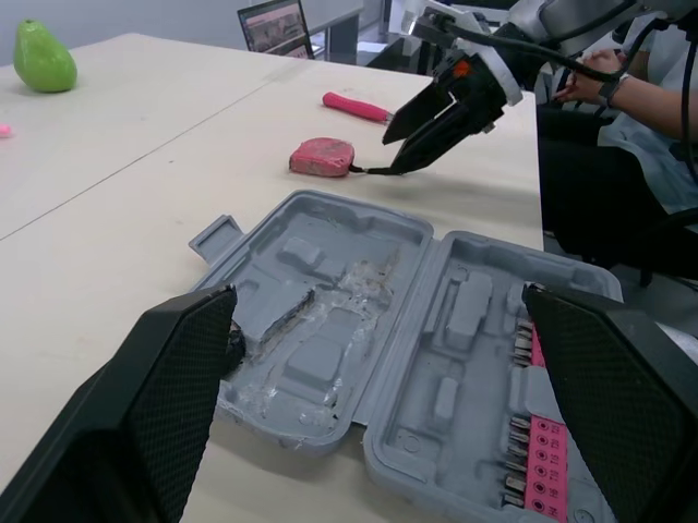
Q1. Is pixel 568,417 more than 0.12 meters from where the picture was taken? Return JSON.
A1. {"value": false}

Q2. Is pixel 434,216 more than 0.19 meters from where the picture was taken? Return JSON.
A2. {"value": true}

Q3. Is pixel 350,385 more than 0.5 meters from where the picture was taken? Return JSON.
A3. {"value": false}

Q4. Is pixel 371,170 more than 0.7 meters from where the picture was taken? Return JSON.
A4. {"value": false}

Q5. Is pixel 454,64 more than 0.52 meters from where the picture was taken? Return JSON.
A5. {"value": false}

Q6. Is pixel 453,482 more than 0.3 meters from where the picture was taken? Return JSON.
A6. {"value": false}

Q7. Can you measure pixel 568,417 to pixel 507,487 (m)? Return JSON.
A7. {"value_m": 0.124}

Q8. How far into the scene is pixel 507,487, counting from the camera (m)? Return JSON.
A8. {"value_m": 0.185}

